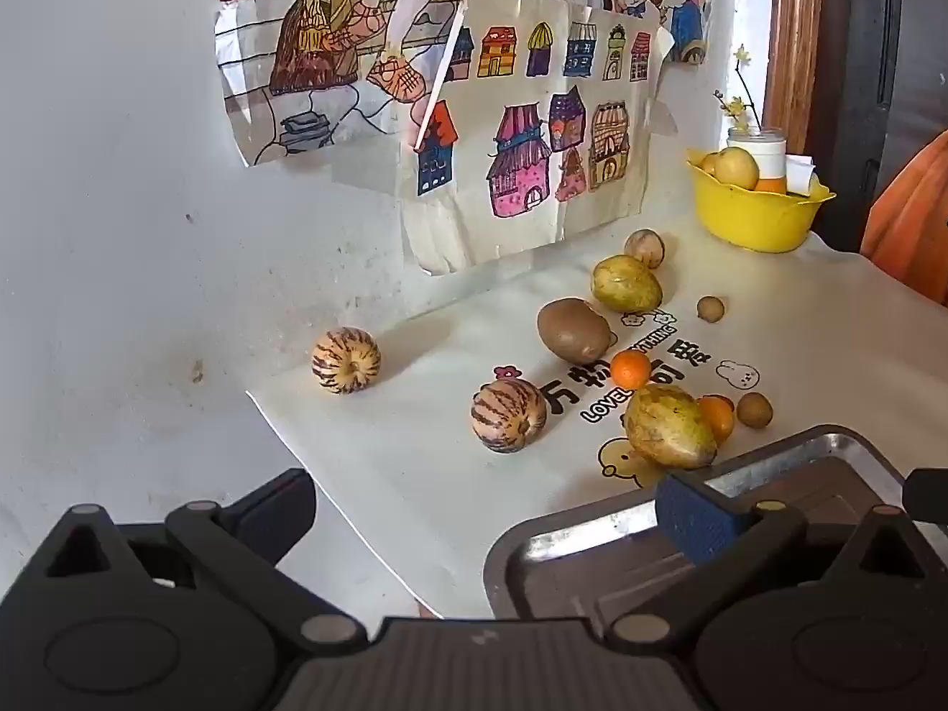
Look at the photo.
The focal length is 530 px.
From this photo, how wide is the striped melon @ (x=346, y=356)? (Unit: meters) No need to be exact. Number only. 0.05
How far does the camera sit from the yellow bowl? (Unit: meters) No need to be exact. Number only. 0.60
